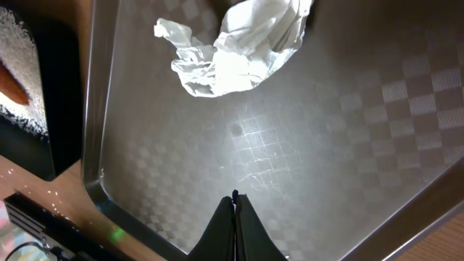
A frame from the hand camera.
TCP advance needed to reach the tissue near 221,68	5 centimeters.
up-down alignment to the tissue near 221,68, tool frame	Up: 5 centimeters.
